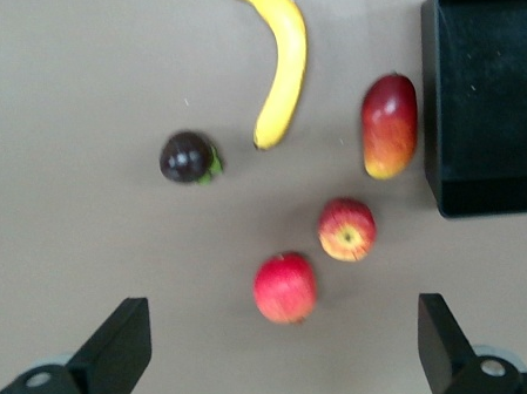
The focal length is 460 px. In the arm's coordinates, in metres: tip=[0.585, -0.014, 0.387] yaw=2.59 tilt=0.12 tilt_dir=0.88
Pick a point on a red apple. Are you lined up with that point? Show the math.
Red apple: at (284, 278)
Spot straight below the gripper: (312, 119)
Gap right in the image ≈ -0.035 m
Gap up in the image ≈ -0.178 m
Image right, in the arm's axes = (cos(yaw), sin(yaw)) = (cos(2.59), sin(2.59)) = (-0.852, 0.524)
Image up, in the arm's axes = (-sin(yaw), cos(yaw)) = (-0.524, -0.852)
Move = gap right × image right + gap up × image up = -0.035 × (-0.852, 0.524) + (-0.178) × (-0.524, -0.852) = (0.123, 0.133) m
Target = tip + move = (0.585, -0.014) + (0.123, 0.133) = (0.708, 0.119) m
Distance to move = √(0.123² + 0.133²) = 0.181 m
Lined up (within 0.02 m)? 0.181 ≥ 0.02, so no
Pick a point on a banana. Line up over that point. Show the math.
Banana: at (277, 8)
Spot straight below the gripper: (312, 119)
Gap right in the image ≈ -0.035 m
Gap up in the image ≈ 0.129 m
Image right, in the arm's axes = (cos(yaw), sin(yaw)) = (cos(2.59), sin(2.59)) = (-0.852, 0.524)
Image up, in the arm's axes = (-sin(yaw), cos(yaw)) = (-0.524, -0.852)
Move = gap right × image right + gap up × image up = -0.035 × (-0.852, 0.524) + 0.129 × (-0.524, -0.852) = (-0.038, -0.128) m
Target = tip + move = (0.585, -0.014) + (-0.038, -0.128) = (0.547, -0.142) m
Distance to move = √((-0.038)² + (-0.128)²) = 0.134 m
Lined up already (within 0.02 m)? 0.134 ≥ 0.02, so no
